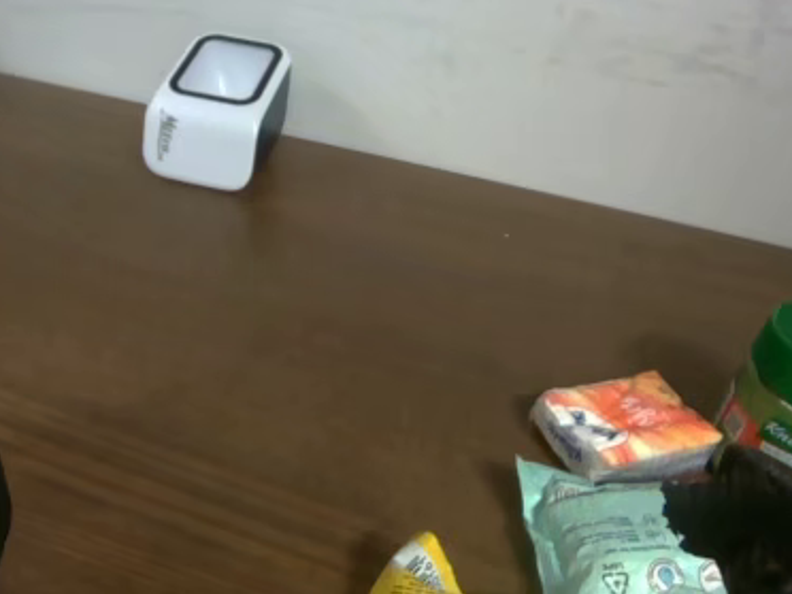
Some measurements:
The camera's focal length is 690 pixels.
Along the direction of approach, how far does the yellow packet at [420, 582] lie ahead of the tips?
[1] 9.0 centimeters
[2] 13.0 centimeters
1
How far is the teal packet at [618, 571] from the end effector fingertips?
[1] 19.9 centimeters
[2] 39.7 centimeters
1
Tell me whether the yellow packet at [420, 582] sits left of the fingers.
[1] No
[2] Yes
1
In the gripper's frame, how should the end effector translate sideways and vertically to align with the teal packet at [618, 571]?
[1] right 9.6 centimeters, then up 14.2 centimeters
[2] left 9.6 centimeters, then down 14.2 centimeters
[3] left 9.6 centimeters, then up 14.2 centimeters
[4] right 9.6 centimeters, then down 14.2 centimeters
4
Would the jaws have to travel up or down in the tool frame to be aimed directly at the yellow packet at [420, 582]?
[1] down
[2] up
1
